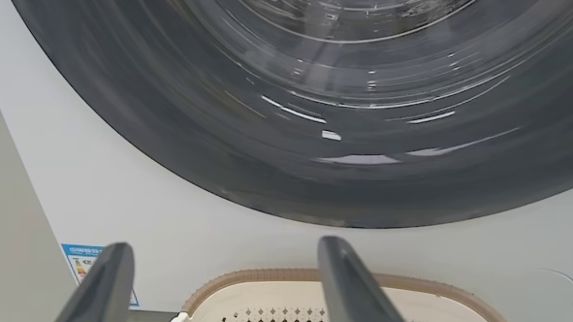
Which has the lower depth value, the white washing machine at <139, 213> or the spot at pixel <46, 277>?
the white washing machine at <139, 213>
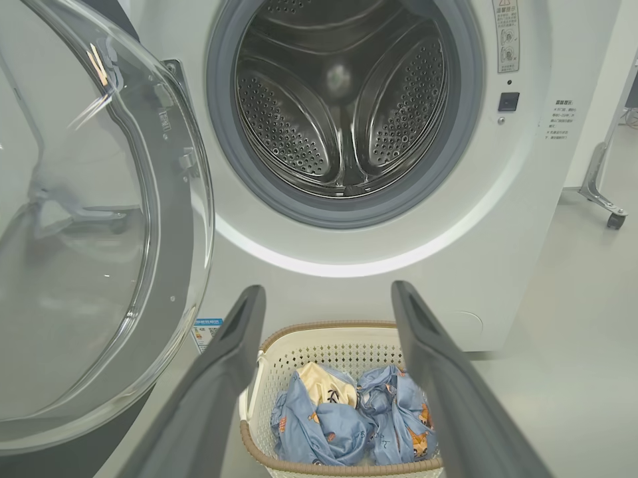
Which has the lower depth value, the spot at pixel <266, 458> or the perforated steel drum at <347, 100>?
the spot at pixel <266, 458>
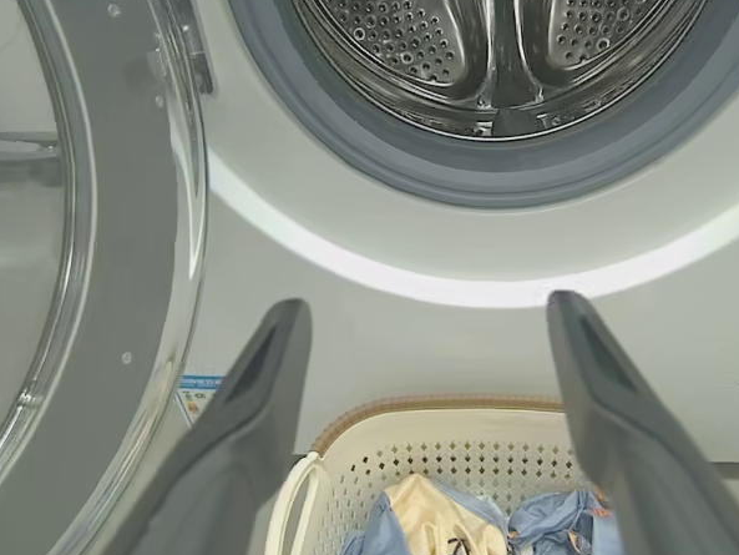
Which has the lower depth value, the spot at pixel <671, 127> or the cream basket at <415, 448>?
the spot at pixel <671, 127>
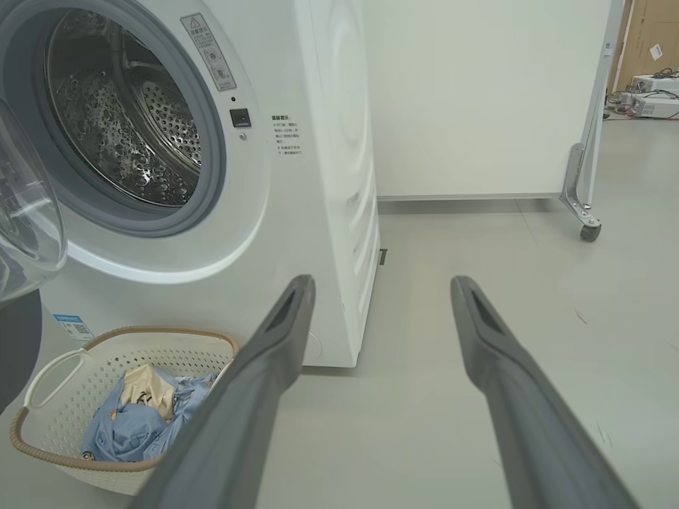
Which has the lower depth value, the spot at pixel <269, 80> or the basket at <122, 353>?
the spot at pixel <269, 80>
